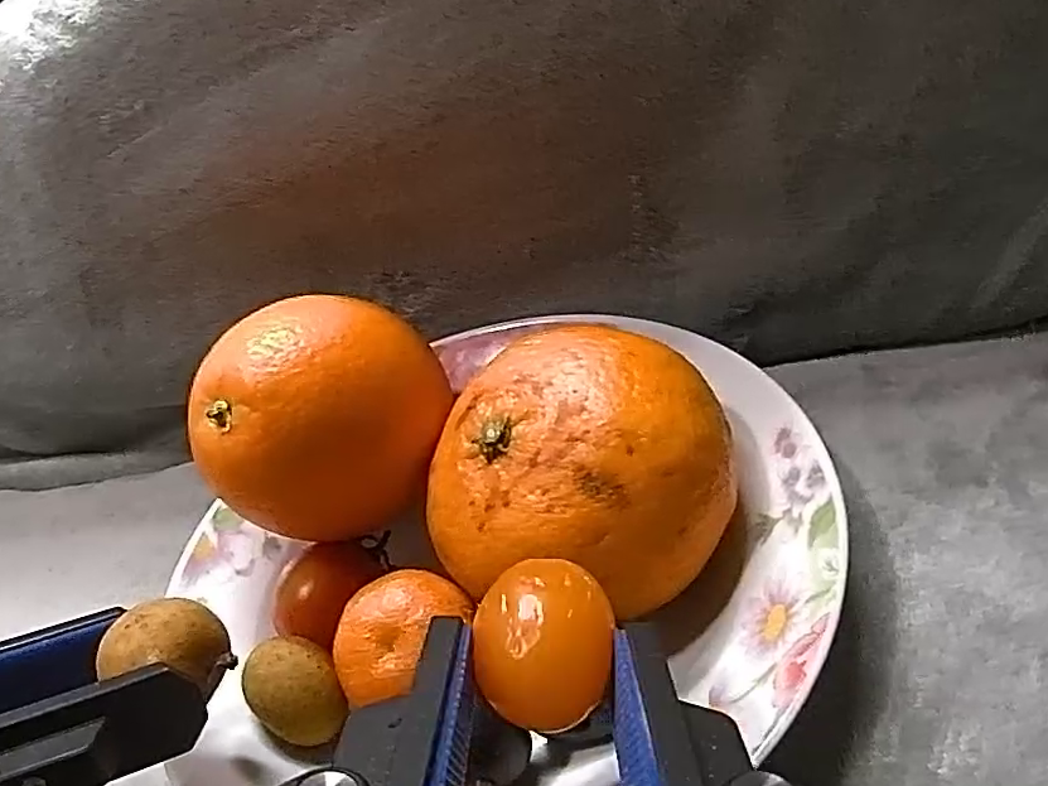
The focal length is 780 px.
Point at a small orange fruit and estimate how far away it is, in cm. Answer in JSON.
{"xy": [384, 627], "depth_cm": 16.6}
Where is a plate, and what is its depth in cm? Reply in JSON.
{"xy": [748, 632], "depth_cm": 15.6}
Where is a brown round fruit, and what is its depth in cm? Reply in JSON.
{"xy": [173, 632], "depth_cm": 14.1}
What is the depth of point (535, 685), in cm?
11.4
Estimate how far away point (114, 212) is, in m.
0.217
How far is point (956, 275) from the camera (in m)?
0.205
